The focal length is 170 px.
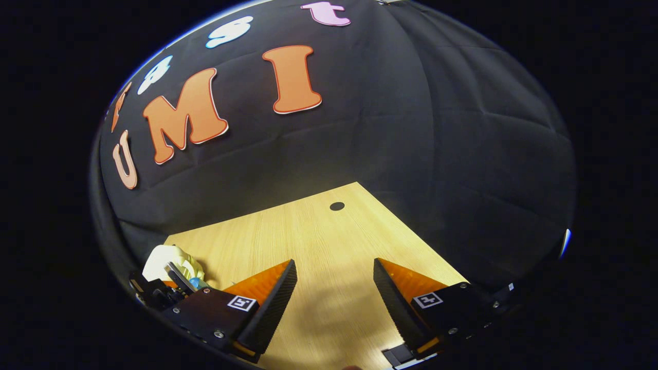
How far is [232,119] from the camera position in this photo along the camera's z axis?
0.40m

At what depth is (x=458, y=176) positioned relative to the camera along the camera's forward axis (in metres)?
0.49

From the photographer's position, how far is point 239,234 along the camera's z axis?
0.51 meters

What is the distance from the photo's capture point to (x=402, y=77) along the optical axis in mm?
427

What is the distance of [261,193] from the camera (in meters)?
0.58

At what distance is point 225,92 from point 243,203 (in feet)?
1.52

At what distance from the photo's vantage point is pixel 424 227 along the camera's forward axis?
721mm

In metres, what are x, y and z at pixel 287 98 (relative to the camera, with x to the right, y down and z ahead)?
(-0.130, -0.317, 0.423)

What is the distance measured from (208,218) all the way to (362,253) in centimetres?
63.2

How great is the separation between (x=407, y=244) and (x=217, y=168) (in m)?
0.64

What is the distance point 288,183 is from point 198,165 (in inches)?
13.70

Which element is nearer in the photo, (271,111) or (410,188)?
(271,111)

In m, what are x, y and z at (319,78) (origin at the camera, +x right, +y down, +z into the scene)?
(-0.032, -0.400, 0.411)

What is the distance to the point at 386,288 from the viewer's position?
4.02 inches

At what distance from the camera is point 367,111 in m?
0.52

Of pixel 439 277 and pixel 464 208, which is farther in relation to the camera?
pixel 464 208

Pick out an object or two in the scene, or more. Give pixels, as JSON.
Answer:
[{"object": "pale yellow suitcase", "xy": [164, 259]}]

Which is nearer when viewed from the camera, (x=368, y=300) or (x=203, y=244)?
(x=368, y=300)
